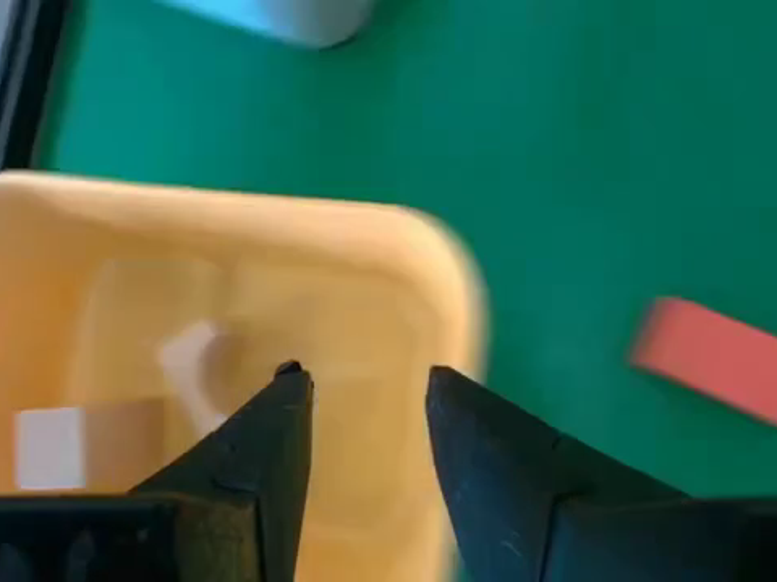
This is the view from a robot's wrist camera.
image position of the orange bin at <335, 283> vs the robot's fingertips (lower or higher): Higher.
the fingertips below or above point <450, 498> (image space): Above.
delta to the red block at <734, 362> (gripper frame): Right 5.8 inches, then down 1.4 inches, then forward 3.2 inches.
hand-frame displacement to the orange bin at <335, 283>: Left 0.2 inches, then down 0.8 inches, then forward 5.1 inches.
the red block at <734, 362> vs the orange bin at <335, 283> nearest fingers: The orange bin.
